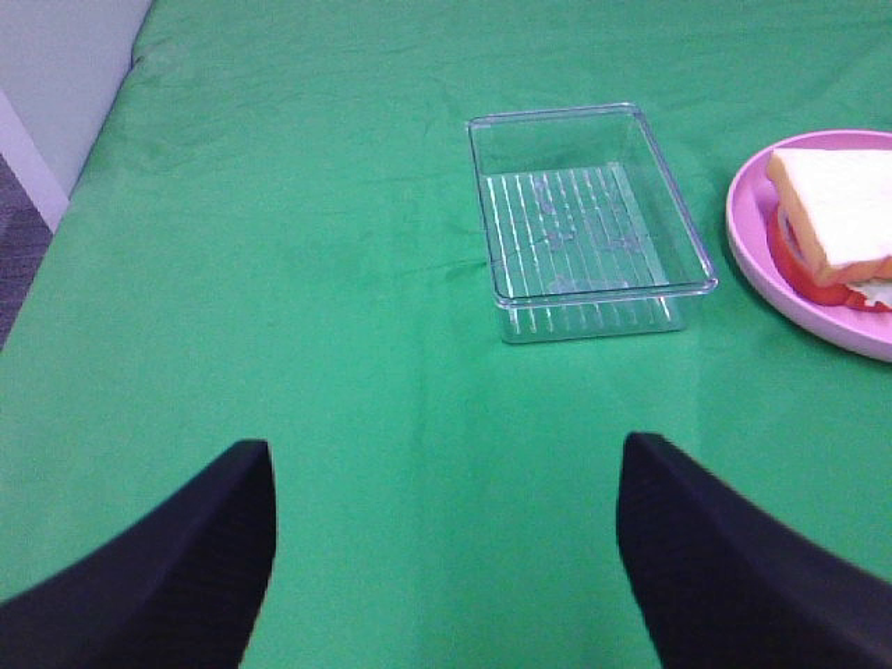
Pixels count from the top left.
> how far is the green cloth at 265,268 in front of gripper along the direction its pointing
37.2 cm
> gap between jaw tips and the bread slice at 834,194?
41.9 cm
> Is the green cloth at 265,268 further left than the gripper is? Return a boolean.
true
